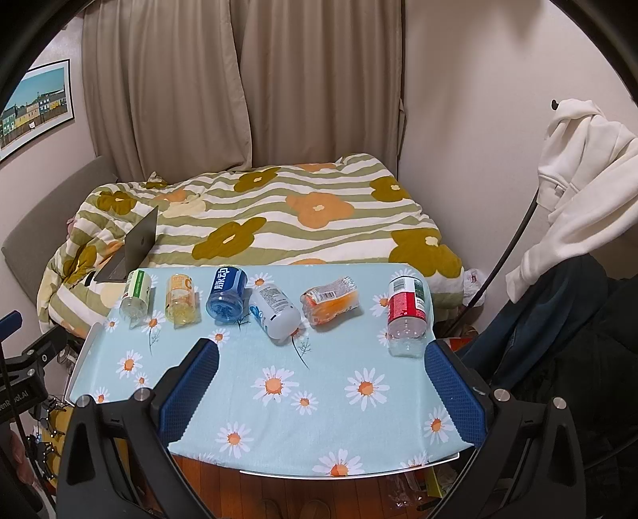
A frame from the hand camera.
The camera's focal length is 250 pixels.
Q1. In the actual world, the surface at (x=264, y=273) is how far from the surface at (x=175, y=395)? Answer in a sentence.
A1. I'd say 43.9 cm.

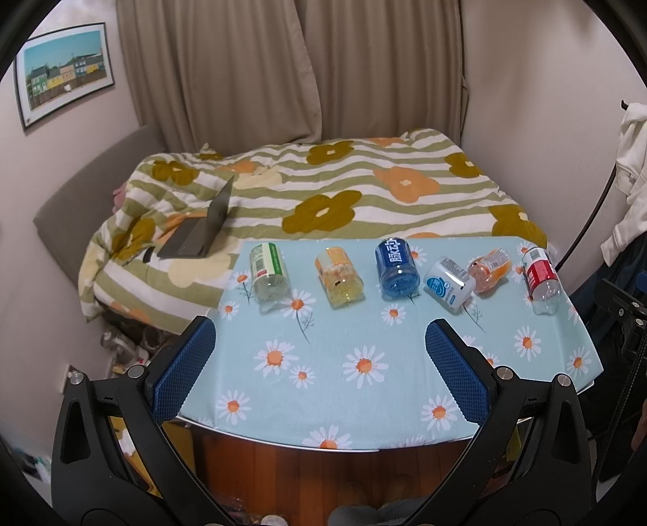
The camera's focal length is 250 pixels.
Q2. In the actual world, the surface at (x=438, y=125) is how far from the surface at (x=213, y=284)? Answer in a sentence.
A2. I'd say 166.0 cm.

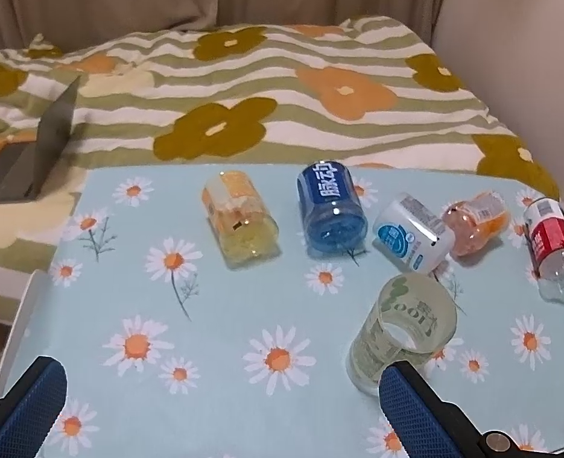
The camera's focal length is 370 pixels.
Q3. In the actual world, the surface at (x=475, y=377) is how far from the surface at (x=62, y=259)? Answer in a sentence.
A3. I'd say 46.7 cm.

